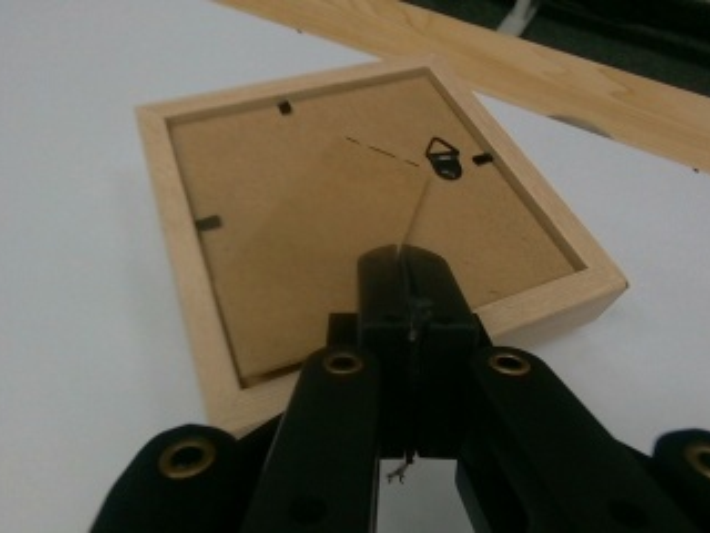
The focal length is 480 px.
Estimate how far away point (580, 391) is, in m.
0.150
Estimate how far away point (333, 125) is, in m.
0.172
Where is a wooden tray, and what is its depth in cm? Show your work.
Location: (296, 180)
Edge pixels: (175, 272), (546, 182)
Apparent size = sqrt((546 - 175)^2 + (272 - 182)^2) = 382 px
True size ≈ 11.8 cm
Depth = focal length * true size / apparent size = 480 * 11.8 / 382 = 14.8 cm
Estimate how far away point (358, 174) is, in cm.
15.6
